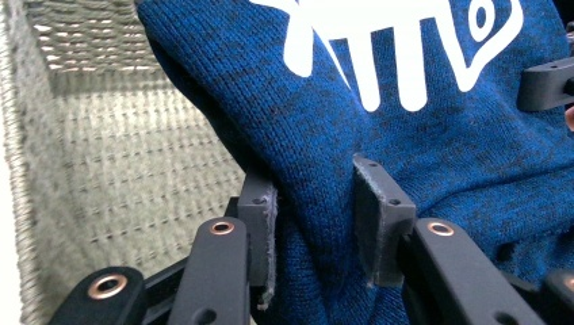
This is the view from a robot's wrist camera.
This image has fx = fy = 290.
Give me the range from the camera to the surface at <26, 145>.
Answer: 14.2 centimeters.
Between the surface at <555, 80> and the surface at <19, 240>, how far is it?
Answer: 25.7 centimeters.
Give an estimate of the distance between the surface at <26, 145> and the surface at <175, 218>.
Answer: 13.7 centimeters.
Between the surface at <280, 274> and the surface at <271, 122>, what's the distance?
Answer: 4.5 centimeters.
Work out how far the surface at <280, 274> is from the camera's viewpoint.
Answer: 8.8 centimeters.
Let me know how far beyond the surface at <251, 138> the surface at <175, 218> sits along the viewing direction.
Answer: 18.0 centimeters.
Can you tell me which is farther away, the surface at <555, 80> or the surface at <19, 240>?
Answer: The surface at <555, 80>.
